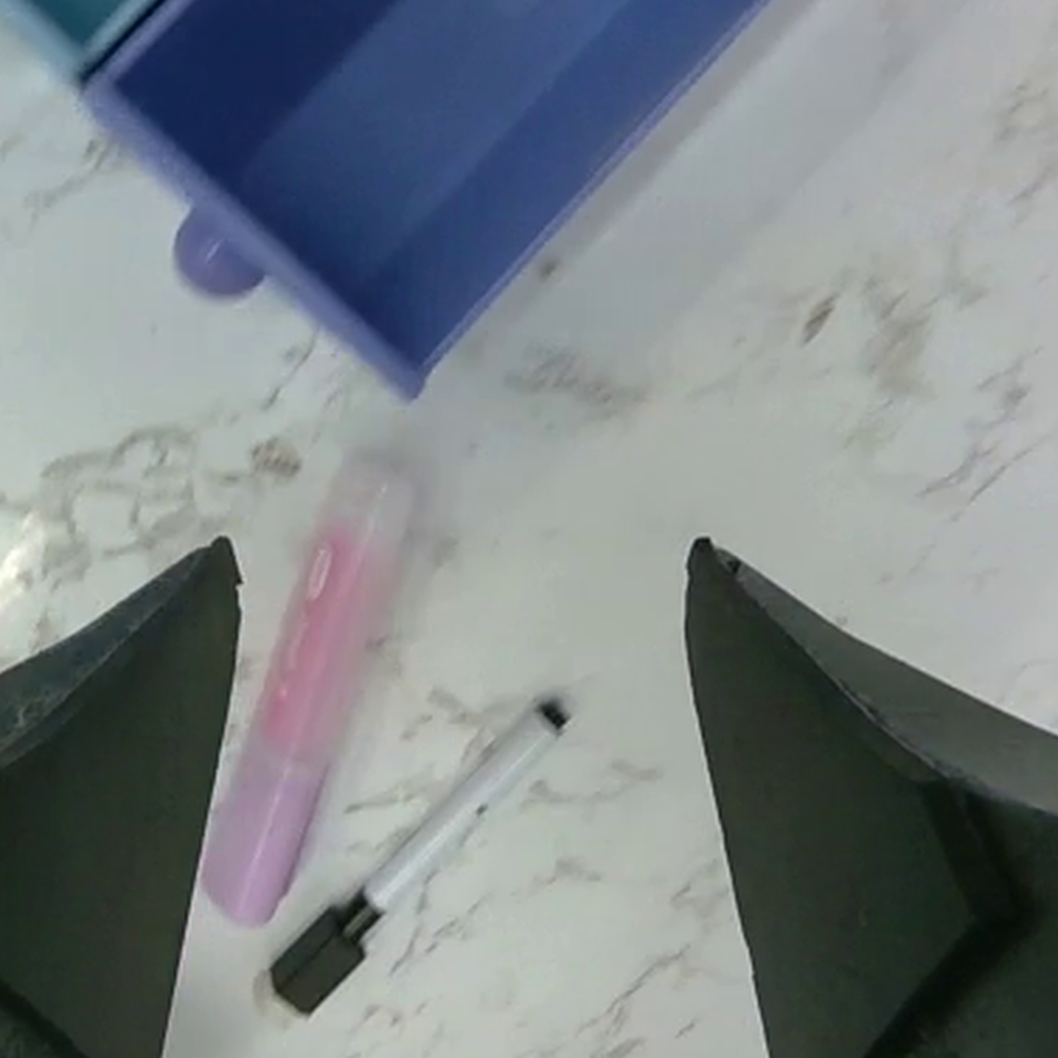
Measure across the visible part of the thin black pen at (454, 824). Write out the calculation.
True span ≈ 10.4 cm
Endpoints: (282, 997), (566, 713)
Span in pixels = √((566 - 282)² + (997 - 713)²) = 402 px
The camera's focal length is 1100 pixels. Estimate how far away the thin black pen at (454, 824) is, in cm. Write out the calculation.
Depth = focal length × true span / span in pixels = 1100 × 10.4 / 402 = 28.5 cm
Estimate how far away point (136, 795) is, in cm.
10.5
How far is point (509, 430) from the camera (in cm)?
28.3
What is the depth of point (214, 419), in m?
0.261
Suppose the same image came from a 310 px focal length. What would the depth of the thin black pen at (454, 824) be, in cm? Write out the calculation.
Depth = focal length × true span / span in pixels = 310 × 10.4 / 402 = 8.0 cm
